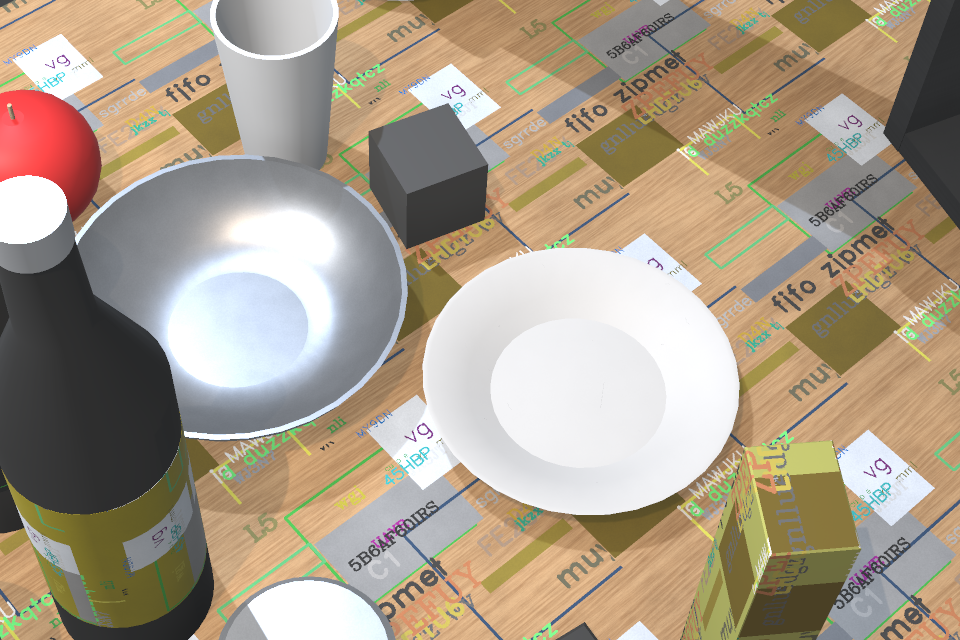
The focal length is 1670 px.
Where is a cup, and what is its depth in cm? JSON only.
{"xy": [281, 85], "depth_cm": 89.1}
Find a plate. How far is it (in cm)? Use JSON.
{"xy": [580, 381], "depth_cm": 89.8}
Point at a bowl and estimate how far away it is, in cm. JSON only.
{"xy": [251, 288], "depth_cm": 92.4}
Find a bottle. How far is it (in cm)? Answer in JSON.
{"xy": [93, 439], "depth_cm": 64.4}
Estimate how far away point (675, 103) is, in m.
1.020
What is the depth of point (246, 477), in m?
0.861
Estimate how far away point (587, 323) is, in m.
0.919
